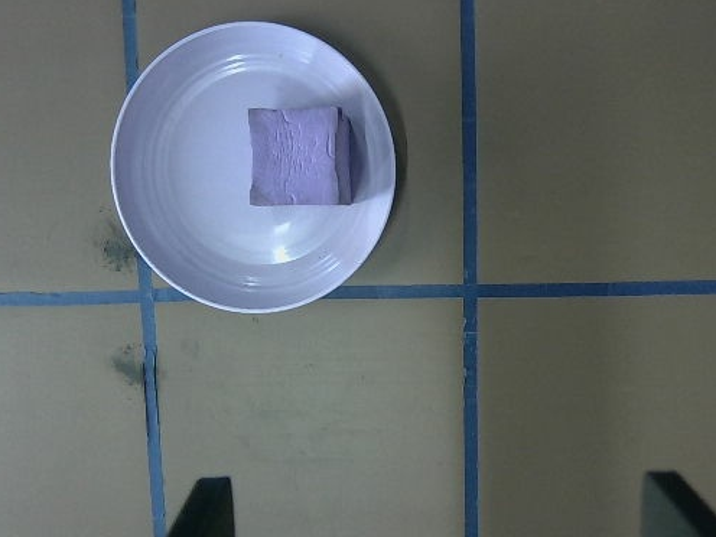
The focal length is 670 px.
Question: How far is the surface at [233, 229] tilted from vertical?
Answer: Around 89 degrees.

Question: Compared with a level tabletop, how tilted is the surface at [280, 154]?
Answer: Around 3 degrees.

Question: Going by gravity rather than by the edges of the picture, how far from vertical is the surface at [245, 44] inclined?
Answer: Around 52 degrees.

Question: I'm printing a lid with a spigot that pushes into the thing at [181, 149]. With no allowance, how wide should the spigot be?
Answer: Around 19 cm.

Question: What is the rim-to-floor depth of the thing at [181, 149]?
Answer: Around 2 cm.

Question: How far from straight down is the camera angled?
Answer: Around 10 degrees.

